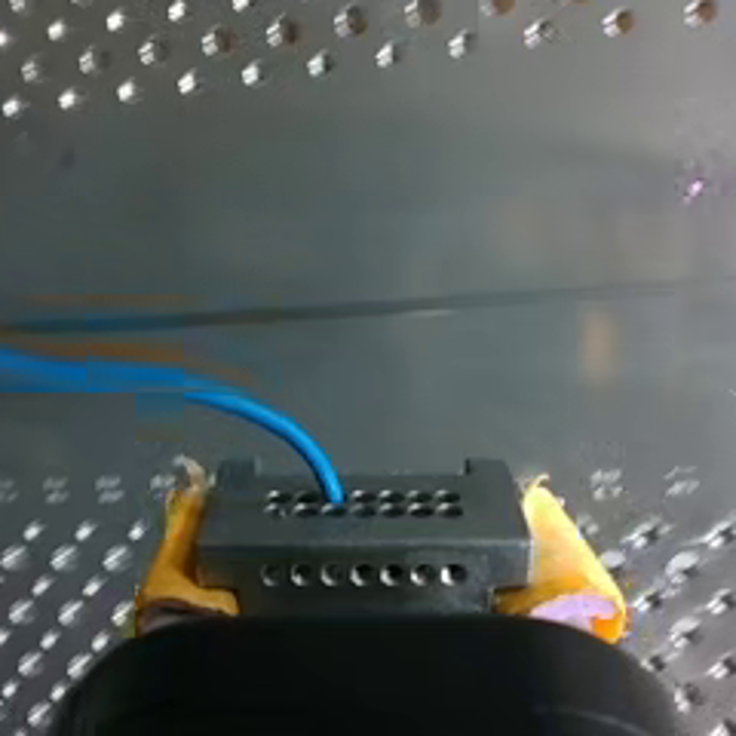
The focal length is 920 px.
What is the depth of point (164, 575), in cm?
11.4
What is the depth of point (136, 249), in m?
0.287
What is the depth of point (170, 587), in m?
0.112
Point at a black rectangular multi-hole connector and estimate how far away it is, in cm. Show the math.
Location: (418, 547)
Endpoints: (200, 538), (529, 538)
Span in the image = 529 - 200 = 329 px
Physical span ≈ 4.0 cm
Distance = focal length · physical span / span in the image = 920 · 4.0 / 329 = 11.2 cm
